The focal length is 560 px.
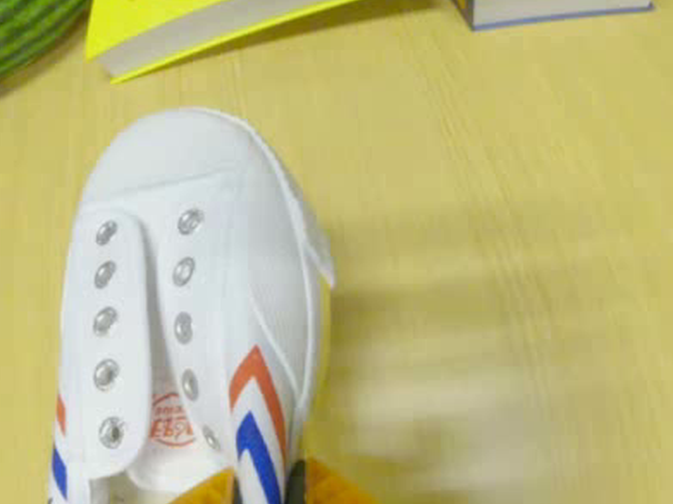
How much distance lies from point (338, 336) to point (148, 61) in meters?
0.275

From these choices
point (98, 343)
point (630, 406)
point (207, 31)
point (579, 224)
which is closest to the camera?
point (98, 343)

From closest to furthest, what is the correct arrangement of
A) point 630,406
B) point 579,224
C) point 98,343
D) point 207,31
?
point 98,343 → point 630,406 → point 579,224 → point 207,31

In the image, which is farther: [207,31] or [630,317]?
[207,31]

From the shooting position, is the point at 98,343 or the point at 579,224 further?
the point at 579,224

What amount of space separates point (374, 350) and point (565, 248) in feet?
0.409

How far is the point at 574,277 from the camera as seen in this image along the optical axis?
28.5 centimetres

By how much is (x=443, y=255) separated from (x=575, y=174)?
0.339 ft

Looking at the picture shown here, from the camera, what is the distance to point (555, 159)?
0.317 meters

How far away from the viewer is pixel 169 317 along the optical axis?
0.141m

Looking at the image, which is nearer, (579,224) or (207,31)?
(579,224)

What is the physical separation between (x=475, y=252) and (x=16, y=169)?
0.330m

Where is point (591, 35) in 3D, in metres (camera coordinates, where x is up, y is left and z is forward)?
(0.183, -0.197, 0.353)

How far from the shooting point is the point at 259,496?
11.8cm

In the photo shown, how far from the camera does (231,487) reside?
121mm

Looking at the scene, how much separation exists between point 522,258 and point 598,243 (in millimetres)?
48

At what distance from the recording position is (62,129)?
0.378 meters

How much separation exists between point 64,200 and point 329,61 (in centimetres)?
21.7

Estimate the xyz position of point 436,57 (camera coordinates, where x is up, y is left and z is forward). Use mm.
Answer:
(154, -73, 361)

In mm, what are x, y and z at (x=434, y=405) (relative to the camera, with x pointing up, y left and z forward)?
(-88, -51, 268)

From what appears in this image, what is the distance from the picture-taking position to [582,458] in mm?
245

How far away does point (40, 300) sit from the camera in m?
0.311

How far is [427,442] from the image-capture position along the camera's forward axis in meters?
0.259
